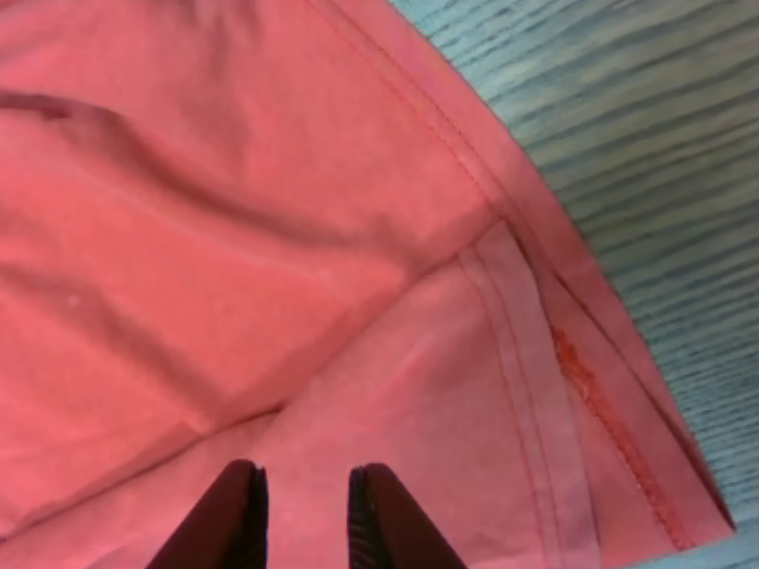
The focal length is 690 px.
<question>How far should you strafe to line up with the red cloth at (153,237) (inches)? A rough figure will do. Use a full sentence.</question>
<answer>The lateral offset of the red cloth at (153,237) from the gripper fingertips is 2 in left.</answer>
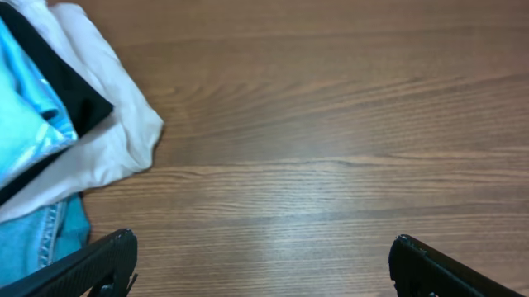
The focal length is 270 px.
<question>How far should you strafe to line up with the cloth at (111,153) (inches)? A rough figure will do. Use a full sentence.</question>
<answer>The lateral offset of the cloth at (111,153) from the gripper fingertips is 7 in left.</answer>
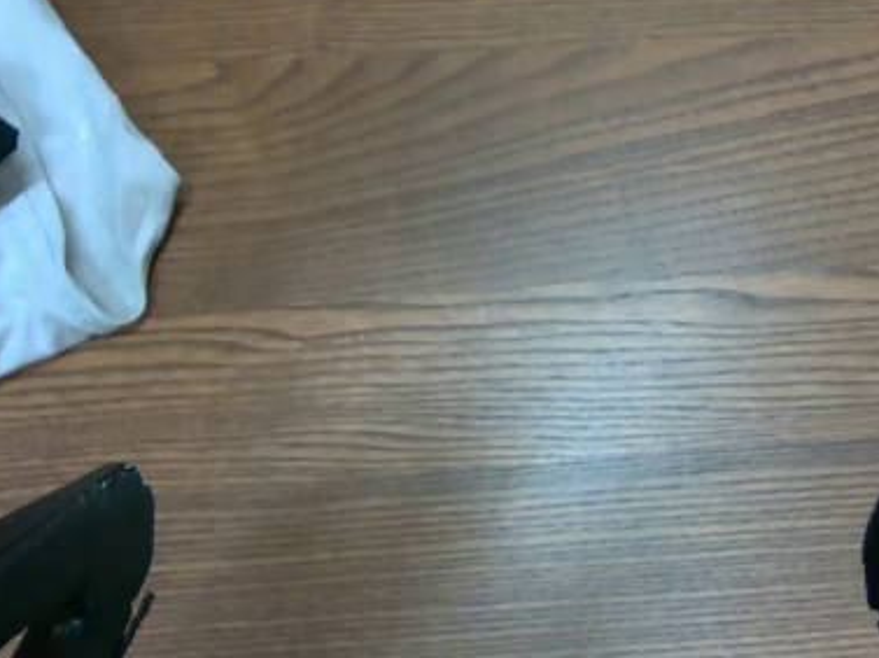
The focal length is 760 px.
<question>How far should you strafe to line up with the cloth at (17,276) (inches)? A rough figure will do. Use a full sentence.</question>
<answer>The lateral offset of the cloth at (17,276) from the gripper fingertips is 8 in left.</answer>
